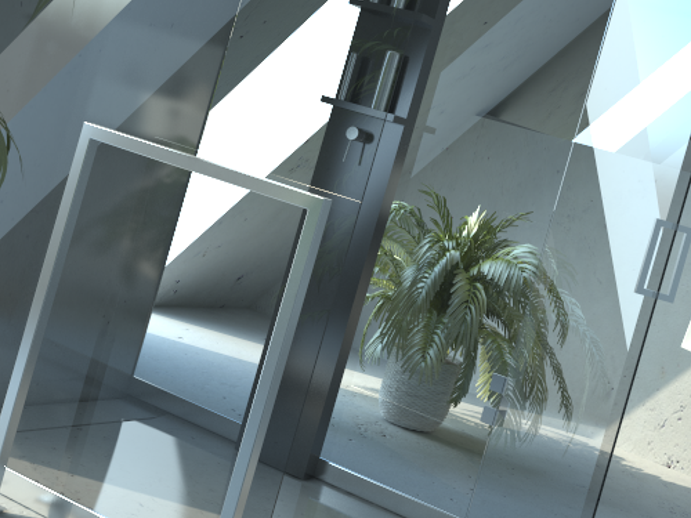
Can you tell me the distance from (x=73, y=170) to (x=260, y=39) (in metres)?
0.48

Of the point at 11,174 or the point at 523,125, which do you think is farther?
the point at 523,125

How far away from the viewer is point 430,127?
11.5ft

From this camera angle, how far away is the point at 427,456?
3.46m

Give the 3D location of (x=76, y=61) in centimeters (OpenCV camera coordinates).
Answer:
(-61, -45, 286)

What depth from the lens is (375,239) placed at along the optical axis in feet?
11.6

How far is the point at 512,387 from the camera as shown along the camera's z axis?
128 inches

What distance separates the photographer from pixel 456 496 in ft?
11.2

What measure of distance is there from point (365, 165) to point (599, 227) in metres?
0.68

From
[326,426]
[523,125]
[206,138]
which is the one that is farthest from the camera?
[326,426]

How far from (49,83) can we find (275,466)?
105 centimetres

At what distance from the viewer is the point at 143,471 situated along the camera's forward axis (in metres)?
2.69

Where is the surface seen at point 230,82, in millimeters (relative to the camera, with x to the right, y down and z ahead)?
(-245, -378, 2630)

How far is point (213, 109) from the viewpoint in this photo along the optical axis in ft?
8.69

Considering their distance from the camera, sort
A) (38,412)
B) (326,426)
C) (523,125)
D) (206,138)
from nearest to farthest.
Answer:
1. (206,138)
2. (38,412)
3. (523,125)
4. (326,426)

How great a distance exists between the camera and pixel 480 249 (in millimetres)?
3411

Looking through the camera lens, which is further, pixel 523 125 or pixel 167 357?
pixel 523 125

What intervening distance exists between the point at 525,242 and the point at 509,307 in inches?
7.2

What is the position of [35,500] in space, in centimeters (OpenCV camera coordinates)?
(-68, 53, 283)

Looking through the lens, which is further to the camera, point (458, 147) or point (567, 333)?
point (458, 147)

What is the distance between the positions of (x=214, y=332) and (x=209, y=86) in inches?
20.7

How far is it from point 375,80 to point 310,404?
1.39m

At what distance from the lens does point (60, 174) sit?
2858 mm
